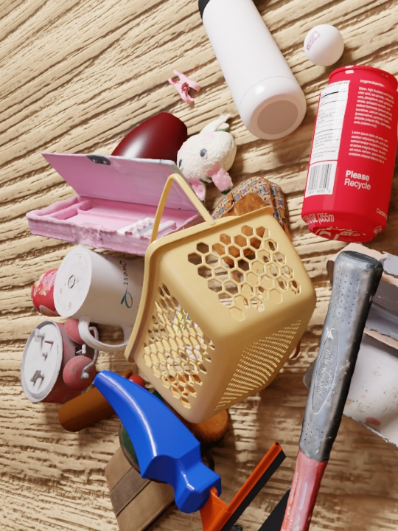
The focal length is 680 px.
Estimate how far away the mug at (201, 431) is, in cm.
67.6
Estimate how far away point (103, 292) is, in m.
0.77
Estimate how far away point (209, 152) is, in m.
0.75
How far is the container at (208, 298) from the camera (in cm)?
61.1
